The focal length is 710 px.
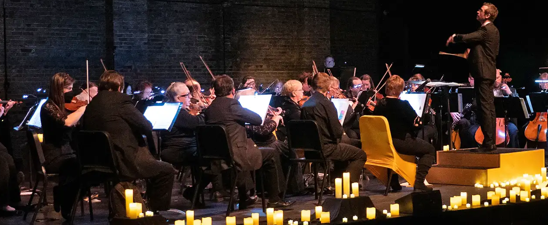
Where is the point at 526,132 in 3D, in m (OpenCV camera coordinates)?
(3.41, 0.27, 9.57)

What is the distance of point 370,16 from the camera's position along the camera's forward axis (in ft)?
45.4

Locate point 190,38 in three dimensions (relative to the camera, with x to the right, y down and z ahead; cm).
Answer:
(-143, -126, 1212)

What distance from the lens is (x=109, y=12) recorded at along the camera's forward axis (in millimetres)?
11243

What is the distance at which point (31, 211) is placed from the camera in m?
6.46

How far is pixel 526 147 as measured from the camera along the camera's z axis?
400 inches

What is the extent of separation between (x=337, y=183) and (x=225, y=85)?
2.20 metres

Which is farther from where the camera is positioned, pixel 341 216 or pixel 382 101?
pixel 382 101

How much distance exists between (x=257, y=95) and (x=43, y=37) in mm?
5221

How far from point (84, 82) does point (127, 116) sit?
5.92 metres

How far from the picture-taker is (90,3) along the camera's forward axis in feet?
36.4

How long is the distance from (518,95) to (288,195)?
4.66m

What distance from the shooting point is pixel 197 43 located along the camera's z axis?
12.2m

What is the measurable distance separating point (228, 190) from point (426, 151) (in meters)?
2.04

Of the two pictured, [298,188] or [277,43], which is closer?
[298,188]

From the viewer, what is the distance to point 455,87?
941 centimetres

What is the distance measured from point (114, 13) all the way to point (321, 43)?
390 cm

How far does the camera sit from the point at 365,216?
4.14 meters

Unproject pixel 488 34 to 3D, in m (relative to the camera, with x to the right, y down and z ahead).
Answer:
(2.16, -0.78, 7.11)

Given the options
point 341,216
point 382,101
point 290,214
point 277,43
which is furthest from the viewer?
point 277,43

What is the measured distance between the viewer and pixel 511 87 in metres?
10.9

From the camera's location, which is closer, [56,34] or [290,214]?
[290,214]

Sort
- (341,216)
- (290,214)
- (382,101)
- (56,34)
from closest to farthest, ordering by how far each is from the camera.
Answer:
(341,216) → (290,214) → (382,101) → (56,34)
